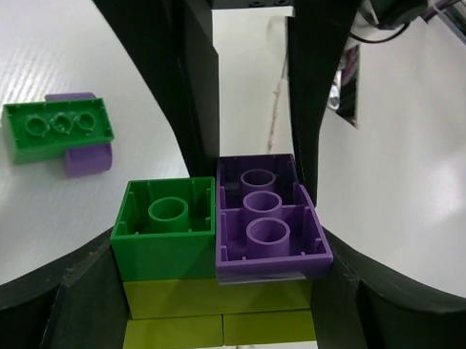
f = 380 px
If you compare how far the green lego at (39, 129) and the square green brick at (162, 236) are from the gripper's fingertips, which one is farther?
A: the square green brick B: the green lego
B
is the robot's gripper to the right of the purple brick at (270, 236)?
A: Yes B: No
B
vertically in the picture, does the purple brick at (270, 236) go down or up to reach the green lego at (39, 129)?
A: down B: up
B
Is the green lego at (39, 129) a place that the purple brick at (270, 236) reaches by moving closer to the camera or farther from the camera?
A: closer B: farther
B
